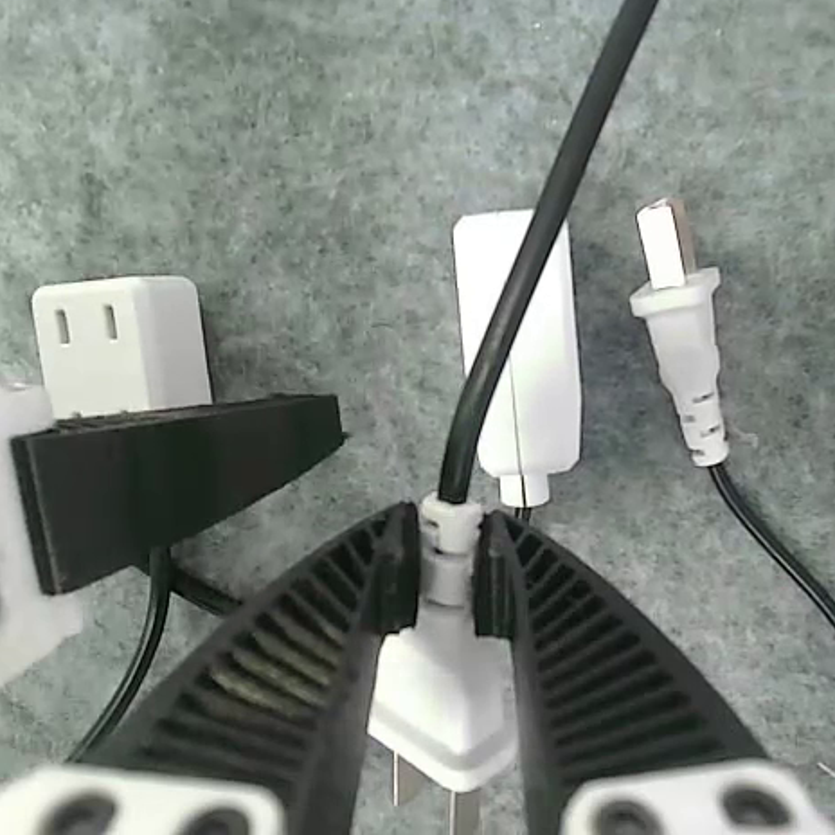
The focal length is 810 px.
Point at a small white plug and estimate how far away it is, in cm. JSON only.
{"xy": [675, 303], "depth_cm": 15.1}
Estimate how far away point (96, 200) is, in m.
0.192
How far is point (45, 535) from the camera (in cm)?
11.1
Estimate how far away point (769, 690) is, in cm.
17.2
